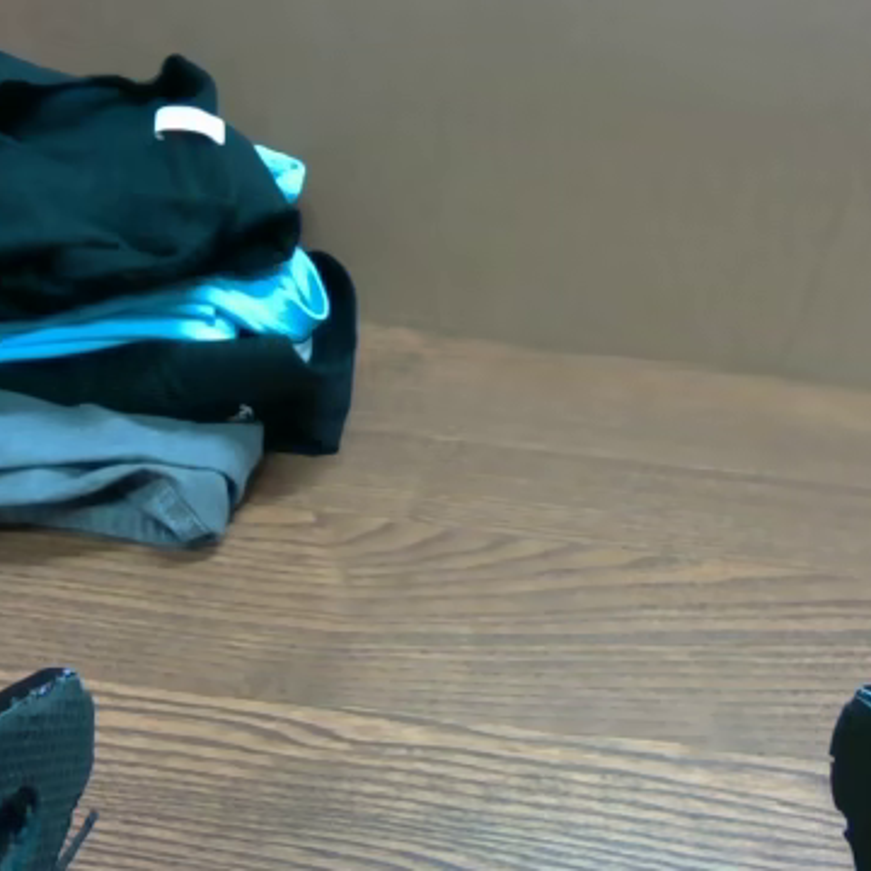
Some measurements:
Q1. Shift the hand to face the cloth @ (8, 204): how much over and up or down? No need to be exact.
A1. 0.20 m to the left, 0.02 m up

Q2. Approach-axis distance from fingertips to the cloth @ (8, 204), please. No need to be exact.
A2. 0.27 m

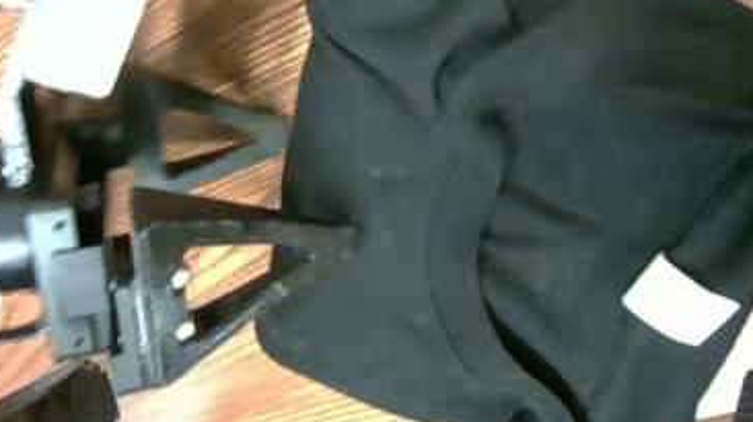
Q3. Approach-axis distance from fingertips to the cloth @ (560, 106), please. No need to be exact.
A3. 0.17 m

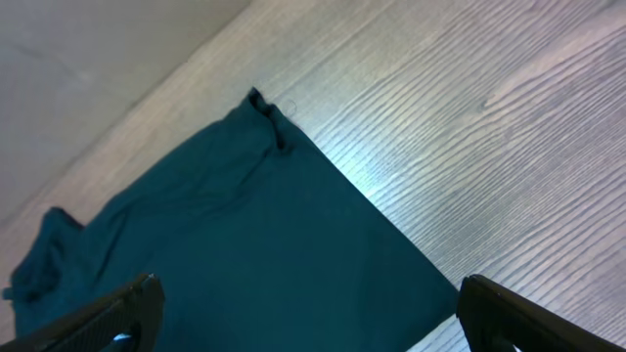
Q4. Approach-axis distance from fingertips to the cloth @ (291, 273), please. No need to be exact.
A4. 0.29 m

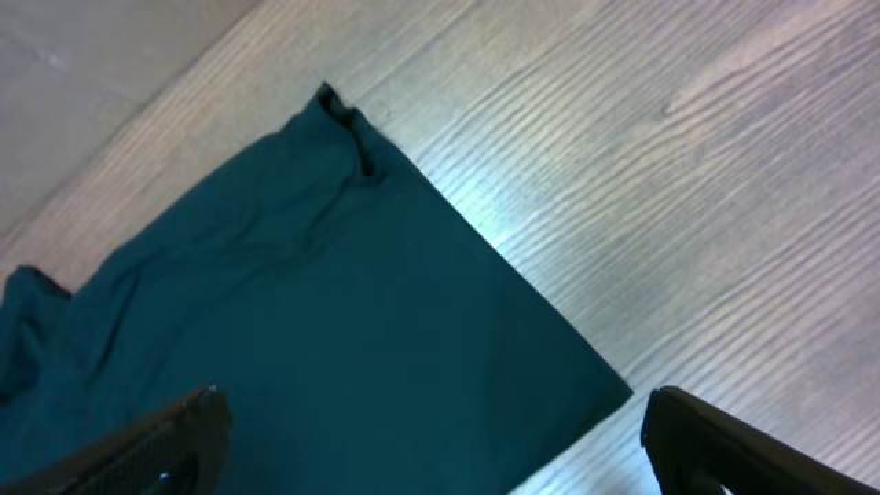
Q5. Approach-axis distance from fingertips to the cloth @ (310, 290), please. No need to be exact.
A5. 0.33 m

